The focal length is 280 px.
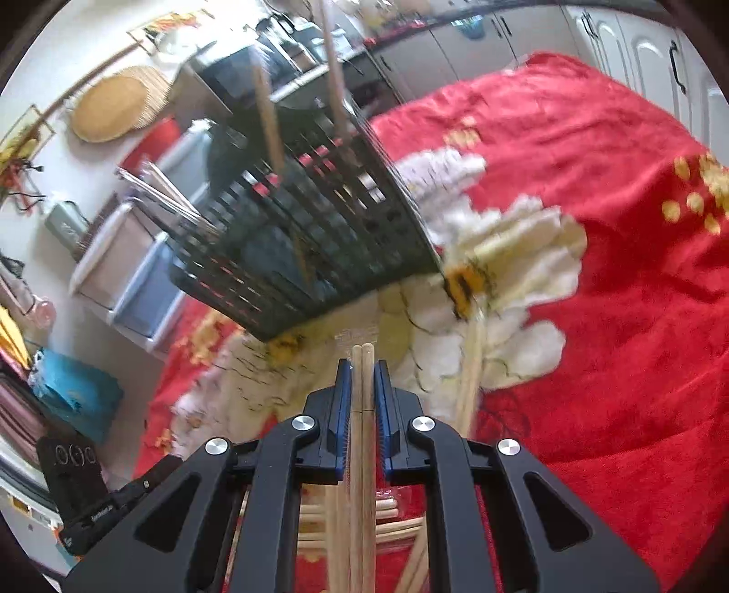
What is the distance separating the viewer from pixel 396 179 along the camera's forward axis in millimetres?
136

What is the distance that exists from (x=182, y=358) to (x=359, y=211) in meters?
0.352

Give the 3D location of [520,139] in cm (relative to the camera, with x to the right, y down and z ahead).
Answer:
(15.0, -15.2, 20.1)

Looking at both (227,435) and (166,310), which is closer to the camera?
(227,435)

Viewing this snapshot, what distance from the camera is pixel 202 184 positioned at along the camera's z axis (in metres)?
0.753

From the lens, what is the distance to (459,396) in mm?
128

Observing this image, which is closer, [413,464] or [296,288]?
[413,464]

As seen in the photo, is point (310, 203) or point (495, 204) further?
point (495, 204)

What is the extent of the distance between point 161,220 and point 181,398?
0.725 meters

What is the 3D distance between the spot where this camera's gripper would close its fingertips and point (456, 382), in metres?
0.048

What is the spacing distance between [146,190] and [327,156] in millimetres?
176

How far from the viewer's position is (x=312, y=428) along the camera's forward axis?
0.245 ft

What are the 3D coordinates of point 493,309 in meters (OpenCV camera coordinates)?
(0.072, 0.005, 0.142)

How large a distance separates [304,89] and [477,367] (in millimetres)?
1866

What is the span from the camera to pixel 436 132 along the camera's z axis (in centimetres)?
29.4

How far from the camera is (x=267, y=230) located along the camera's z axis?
154mm

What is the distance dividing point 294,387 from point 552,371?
163 mm

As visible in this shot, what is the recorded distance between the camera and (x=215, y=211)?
21.6 cm

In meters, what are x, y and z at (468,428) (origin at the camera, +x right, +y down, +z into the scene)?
(0.049, 0.059, 0.114)

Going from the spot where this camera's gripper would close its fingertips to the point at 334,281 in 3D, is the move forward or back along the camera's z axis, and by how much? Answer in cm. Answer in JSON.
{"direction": "forward", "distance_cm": 6.1}

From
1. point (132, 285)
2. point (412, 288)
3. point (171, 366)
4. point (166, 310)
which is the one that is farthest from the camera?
point (166, 310)

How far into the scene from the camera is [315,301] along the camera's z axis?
20.7 cm

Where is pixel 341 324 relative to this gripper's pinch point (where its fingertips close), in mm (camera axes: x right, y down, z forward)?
(-15, -20, 64)

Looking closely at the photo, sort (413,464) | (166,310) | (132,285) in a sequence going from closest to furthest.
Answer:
(413,464) → (132,285) → (166,310)

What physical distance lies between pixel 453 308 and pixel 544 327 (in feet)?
0.181

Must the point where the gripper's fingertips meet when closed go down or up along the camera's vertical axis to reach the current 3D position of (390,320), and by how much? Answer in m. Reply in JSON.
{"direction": "up", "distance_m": 0.024}

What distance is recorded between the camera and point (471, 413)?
0.388 ft
